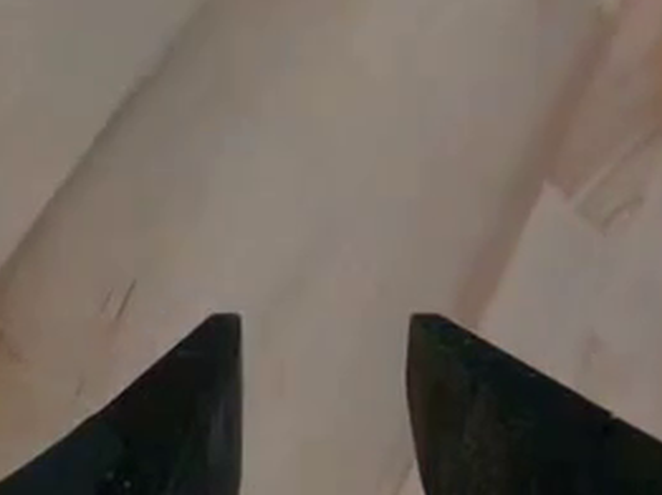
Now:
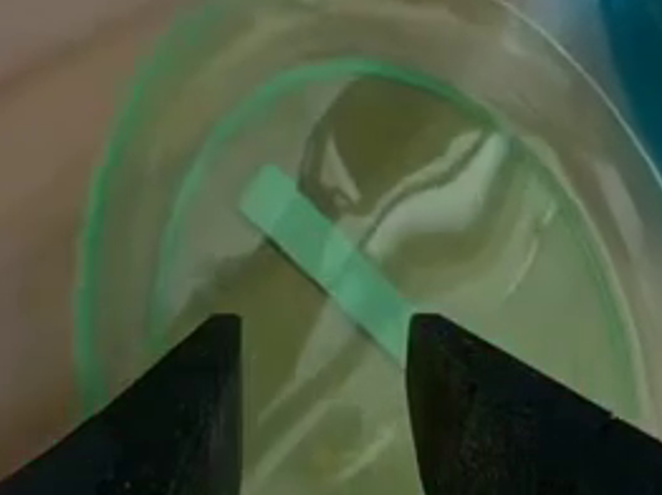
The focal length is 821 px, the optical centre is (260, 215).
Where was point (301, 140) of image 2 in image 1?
out of view
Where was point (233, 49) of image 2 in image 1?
out of view
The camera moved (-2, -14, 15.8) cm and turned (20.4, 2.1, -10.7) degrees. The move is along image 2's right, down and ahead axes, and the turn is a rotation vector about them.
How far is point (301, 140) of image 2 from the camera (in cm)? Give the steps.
Match in image 1: out of view, so can't triangulate
Estimated depth ≈ 15.5 cm
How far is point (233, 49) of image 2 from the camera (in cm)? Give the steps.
Match in image 1: out of view, so can't triangulate
Estimated depth ≈ 15.3 cm
